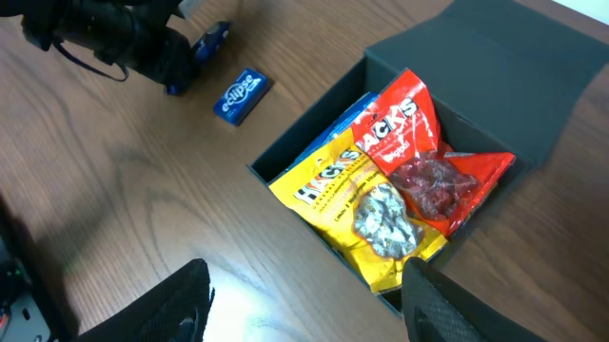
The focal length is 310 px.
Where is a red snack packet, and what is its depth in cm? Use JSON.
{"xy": [444, 180], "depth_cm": 29.7}
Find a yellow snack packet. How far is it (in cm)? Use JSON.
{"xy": [337, 189], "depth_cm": 29.3}
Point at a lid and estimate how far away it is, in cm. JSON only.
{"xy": [506, 66], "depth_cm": 39.1}
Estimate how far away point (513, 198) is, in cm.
34.1
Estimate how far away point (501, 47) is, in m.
0.404
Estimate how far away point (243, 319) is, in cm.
34.4
